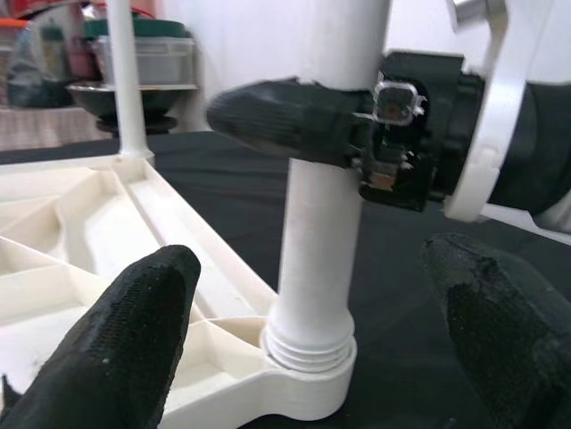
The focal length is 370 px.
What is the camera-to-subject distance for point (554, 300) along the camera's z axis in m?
0.065

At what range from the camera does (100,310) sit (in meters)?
0.067

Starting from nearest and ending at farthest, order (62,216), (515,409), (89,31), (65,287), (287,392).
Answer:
(515,409)
(287,392)
(65,287)
(62,216)
(89,31)

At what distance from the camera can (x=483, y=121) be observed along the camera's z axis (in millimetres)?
121

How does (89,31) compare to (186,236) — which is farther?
(89,31)

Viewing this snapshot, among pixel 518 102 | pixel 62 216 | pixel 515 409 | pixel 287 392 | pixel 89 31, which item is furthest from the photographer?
pixel 89 31

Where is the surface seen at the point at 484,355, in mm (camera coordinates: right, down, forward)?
(39, 29, 73)

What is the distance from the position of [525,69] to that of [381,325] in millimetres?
205

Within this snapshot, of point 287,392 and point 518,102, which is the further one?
point 287,392

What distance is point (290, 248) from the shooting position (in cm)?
18.5

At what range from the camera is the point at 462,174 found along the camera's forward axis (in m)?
0.129

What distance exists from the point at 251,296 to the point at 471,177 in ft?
0.609

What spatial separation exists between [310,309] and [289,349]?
25 mm

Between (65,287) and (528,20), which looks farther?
(65,287)

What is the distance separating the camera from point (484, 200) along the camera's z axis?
130 millimetres

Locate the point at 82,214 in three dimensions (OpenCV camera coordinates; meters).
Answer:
(-0.234, 0.006, 0.407)

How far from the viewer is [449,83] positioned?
12.4 centimetres

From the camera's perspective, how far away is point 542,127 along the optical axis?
121 millimetres

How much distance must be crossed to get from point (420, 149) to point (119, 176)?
48.2 centimetres

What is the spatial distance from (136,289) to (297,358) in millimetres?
139

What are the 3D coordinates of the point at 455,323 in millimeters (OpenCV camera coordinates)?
(38, 26, 83)

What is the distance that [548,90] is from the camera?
0.125 metres
